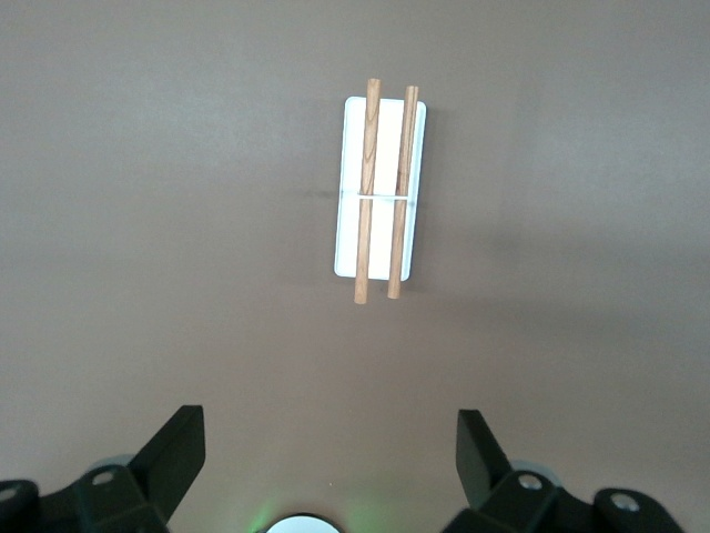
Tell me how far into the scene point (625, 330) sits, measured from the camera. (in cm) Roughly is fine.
63
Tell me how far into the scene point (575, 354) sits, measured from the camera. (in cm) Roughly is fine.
64
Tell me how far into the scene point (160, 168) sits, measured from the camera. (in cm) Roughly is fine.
59
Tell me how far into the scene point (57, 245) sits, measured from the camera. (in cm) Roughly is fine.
62
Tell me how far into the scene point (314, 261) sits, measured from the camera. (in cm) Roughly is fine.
62
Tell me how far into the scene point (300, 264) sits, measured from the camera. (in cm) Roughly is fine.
62
